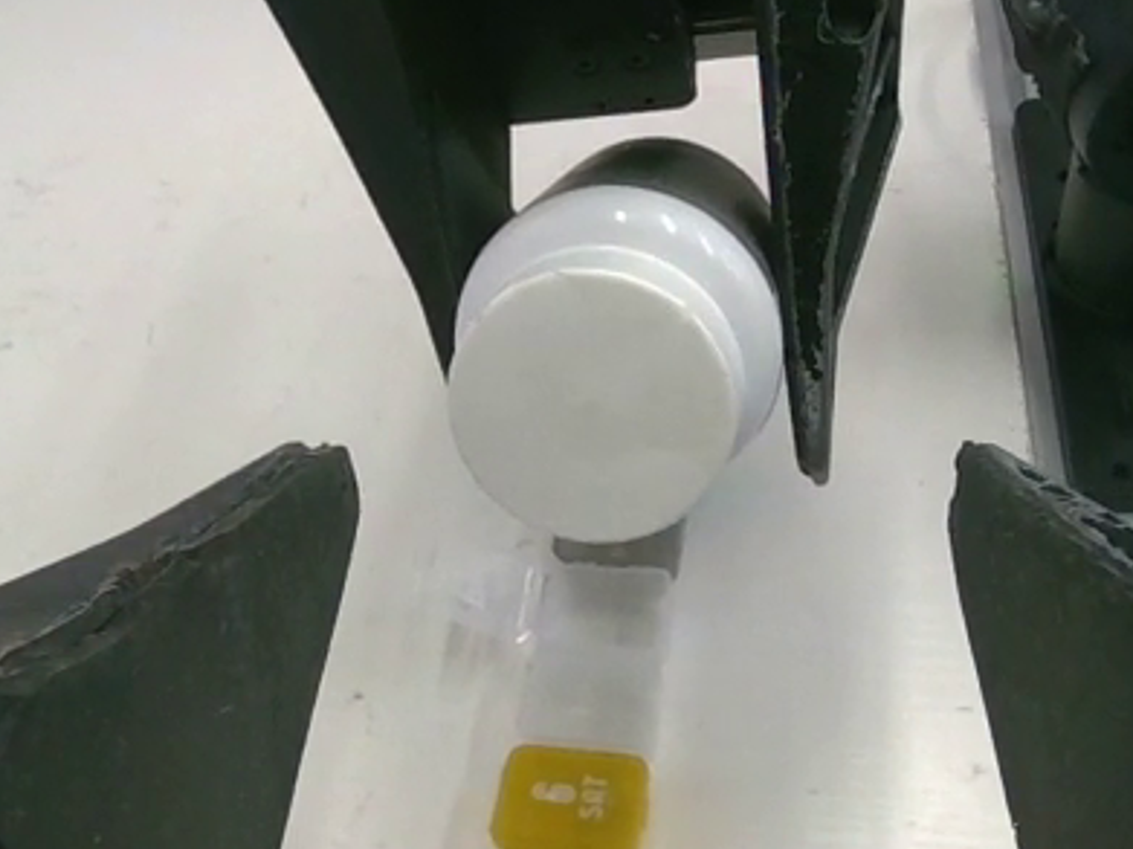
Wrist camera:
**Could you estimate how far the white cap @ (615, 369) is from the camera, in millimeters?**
147

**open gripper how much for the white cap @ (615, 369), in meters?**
0.047

